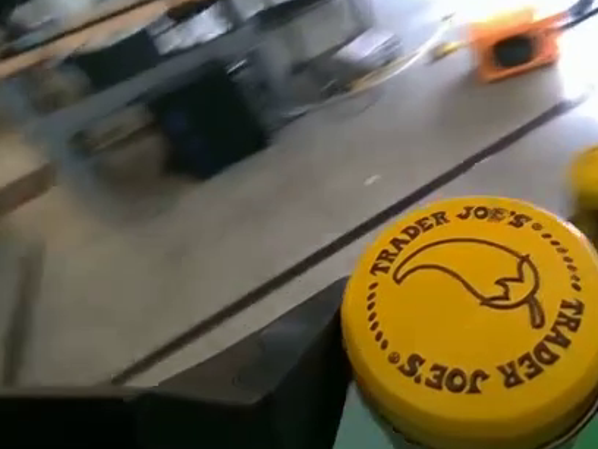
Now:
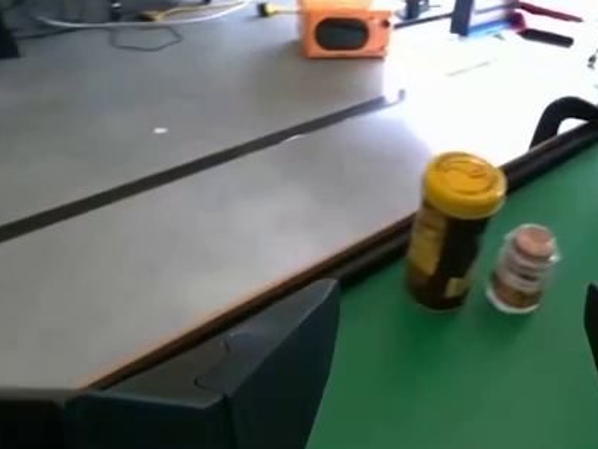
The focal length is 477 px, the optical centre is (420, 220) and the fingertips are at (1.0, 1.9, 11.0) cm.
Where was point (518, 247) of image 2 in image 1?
out of view
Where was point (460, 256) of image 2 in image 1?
out of view
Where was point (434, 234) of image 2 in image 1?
[594, 227]
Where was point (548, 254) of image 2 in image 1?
out of view
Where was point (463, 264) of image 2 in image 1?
out of view
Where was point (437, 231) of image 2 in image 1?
[594, 224]
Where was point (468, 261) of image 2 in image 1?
out of view
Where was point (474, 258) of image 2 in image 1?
out of view
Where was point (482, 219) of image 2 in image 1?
out of view
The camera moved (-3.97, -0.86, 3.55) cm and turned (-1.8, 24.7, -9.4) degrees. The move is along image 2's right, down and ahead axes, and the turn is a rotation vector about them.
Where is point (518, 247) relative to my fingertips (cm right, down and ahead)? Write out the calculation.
In image 1: out of view, so can't triangulate
Estimated depth ≈ 31.7 cm
Right of the camera = (x - centre x) · depth / focal length = (518 - 420) · 31.7 / 477 = 6.5 cm
Down from the camera = (y - centre y) · depth / focal length = (247 - 220) · 31.7 / 477 = 1.8 cm
From the fingertips = (right, down, depth) - fingertips = (6.5, 1.8, 31.7) - (1.0, 1.9, 11.0) = (5.5, -0.1, 20.7) cm
Between the fingers? no
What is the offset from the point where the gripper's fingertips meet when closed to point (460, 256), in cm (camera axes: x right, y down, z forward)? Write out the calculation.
In image 1: out of view, so can't triangulate
Estimated depth ≈ 29.8 cm
Right of the camera = (x - centre x) · depth / focal length = (460 - 420) · 29.8 / 477 = 2.5 cm
Down from the camera = (y - centre y) · depth / focal length = (256 - 220) · 29.8 / 477 = 2.2 cm
From the fingertips = (right, down, depth) - fingertips = (2.5, 2.2, 29.8) - (1.0, 1.9, 11.0) = (1.5, 0.3, 18.8) cm
Between the fingers? no
